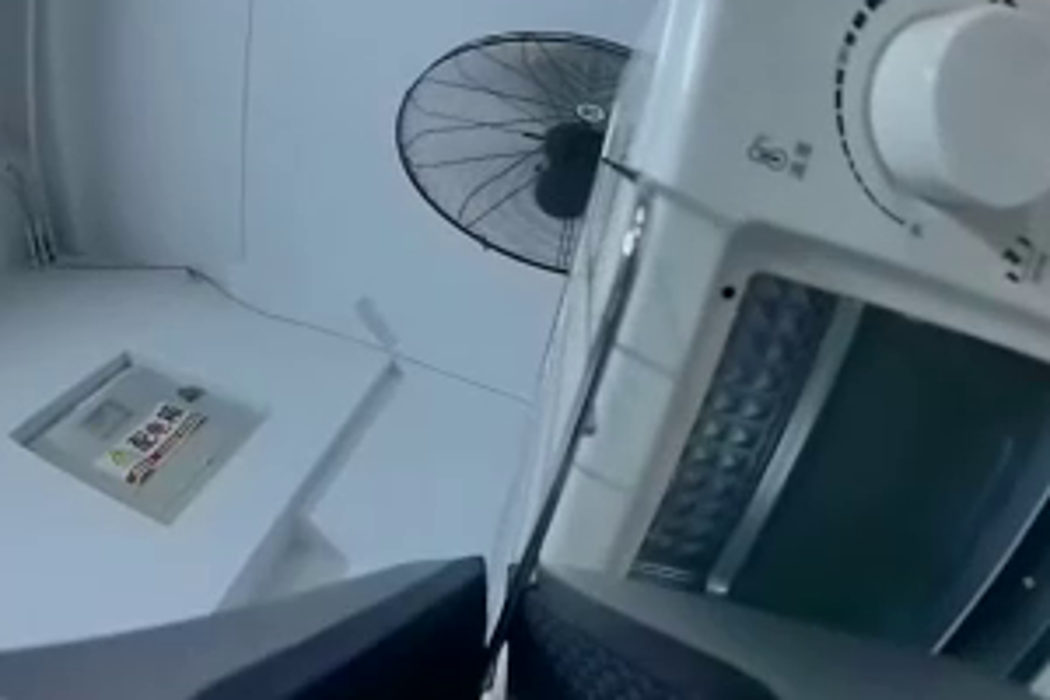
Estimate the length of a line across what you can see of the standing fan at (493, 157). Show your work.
Real size ≈ 46.1 cm
Endpoints: (473, 239), (526, 32)
Size in pixels = √((526 − 473)² + (239 − 32)²) = 214 px
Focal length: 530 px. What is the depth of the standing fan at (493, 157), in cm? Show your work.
Depth = focal length × real size / size in pixels = 530 × 46.1 / 214 = 114.2 cm
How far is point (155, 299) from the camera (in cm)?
175.3
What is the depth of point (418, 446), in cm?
146.3
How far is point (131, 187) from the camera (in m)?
1.77
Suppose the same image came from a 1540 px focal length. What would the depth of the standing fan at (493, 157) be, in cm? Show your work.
Depth = focal length × real size / size in pixels = 1540 × 46.1 / 214 = 331.7 cm
